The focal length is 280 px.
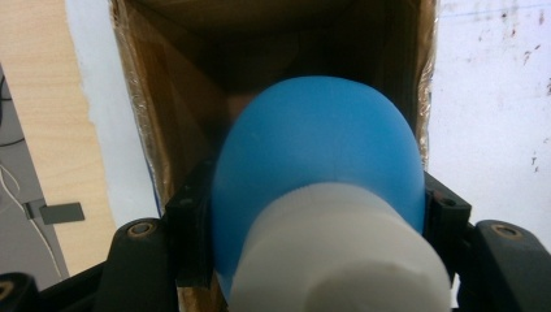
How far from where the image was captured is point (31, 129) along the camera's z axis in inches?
11.05

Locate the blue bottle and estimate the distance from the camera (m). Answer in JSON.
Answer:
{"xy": [319, 144], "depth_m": 0.070}

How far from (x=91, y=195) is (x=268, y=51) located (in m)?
0.237

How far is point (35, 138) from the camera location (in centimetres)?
28.3

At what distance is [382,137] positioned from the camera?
7.3 cm

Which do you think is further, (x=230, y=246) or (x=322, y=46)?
(x=322, y=46)

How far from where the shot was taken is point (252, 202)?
71mm

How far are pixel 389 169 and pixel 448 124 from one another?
232mm

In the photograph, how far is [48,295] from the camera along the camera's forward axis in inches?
2.40

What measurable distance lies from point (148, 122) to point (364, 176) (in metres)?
0.073

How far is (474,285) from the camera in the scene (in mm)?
66

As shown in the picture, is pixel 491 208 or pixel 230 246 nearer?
pixel 230 246

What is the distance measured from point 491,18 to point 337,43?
147 mm

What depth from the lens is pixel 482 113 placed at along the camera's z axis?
0.258 meters

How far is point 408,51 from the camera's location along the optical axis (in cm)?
9.7

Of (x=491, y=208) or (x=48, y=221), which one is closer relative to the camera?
(x=491, y=208)

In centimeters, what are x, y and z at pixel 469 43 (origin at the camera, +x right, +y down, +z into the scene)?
(16.9, -9.8, 24.3)

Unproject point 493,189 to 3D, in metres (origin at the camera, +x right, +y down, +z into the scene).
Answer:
(0.214, 0.032, 0.276)
